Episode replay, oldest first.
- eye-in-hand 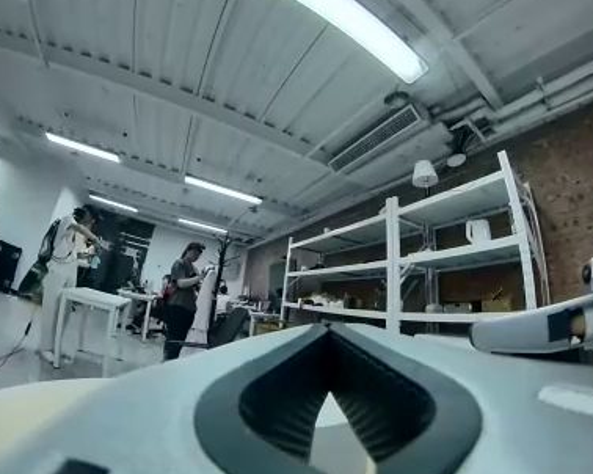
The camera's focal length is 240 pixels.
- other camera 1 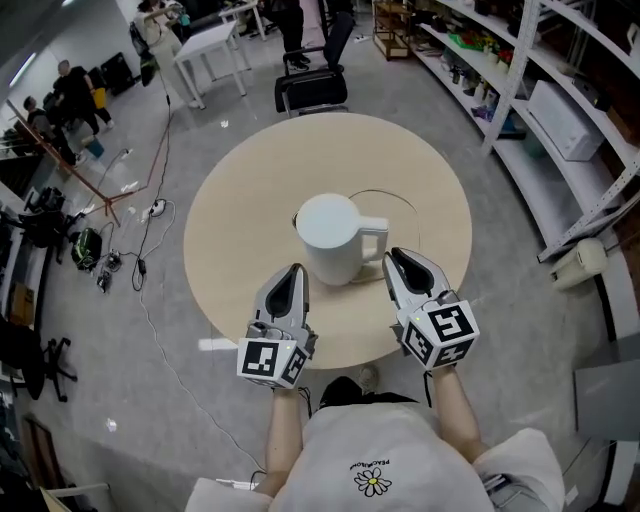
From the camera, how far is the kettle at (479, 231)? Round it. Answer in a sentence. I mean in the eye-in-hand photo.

The kettle at (479, 231) has a depth from the camera of 1.5 meters.

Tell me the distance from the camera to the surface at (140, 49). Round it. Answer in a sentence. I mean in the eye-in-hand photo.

The distance between the lens and the surface at (140, 49) is 1.7 meters.

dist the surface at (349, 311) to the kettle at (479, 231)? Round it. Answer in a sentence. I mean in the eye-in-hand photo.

As the crow flies, the surface at (349, 311) to the kettle at (479, 231) is 1.4 meters.

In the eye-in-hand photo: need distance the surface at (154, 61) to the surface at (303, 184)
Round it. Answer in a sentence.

The straight-line distance between the surface at (154, 61) and the surface at (303, 184) is 2.7 meters.

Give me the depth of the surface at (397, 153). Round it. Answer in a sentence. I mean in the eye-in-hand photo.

The range from the camera to the surface at (397, 153) is 2.2 meters.

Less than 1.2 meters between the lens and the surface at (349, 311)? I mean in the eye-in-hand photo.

No

